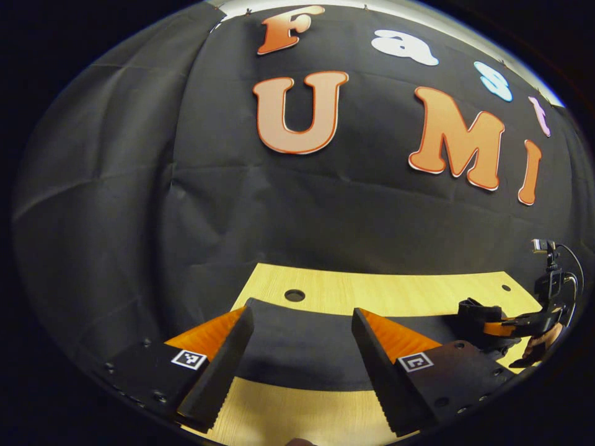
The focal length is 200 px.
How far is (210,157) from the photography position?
0.579 meters

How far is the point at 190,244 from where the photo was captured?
64.2 centimetres

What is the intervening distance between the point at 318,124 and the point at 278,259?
1.817 ft

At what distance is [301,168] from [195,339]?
56.3 centimetres

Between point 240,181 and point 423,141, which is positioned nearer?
point 423,141

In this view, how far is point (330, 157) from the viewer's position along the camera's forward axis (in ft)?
1.774

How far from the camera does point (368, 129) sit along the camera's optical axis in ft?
1.560

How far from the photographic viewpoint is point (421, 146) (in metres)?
0.444

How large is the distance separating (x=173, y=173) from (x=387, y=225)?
0.737 metres

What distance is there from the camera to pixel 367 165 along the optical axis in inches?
20.43

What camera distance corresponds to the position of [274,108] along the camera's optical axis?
521mm

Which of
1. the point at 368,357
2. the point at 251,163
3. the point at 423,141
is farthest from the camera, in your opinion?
the point at 251,163

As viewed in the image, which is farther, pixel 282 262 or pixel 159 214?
pixel 282 262

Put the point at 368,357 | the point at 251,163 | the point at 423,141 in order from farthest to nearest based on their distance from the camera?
the point at 251,163
the point at 423,141
the point at 368,357

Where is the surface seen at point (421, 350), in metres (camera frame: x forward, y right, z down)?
(0.068, 0.065, 0.076)

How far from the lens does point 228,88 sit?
0.483 meters

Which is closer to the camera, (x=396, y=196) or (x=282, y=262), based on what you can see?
(x=396, y=196)

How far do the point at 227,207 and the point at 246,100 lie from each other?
0.424 metres

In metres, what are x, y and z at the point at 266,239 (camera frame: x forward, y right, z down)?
(0.715, -0.115, 0.068)

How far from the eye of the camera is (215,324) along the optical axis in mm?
108

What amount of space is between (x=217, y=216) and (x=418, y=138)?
0.706 metres

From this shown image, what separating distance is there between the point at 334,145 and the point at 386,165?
16.3 cm

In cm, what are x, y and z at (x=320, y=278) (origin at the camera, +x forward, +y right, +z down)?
(63.2, 7.6, 20.9)
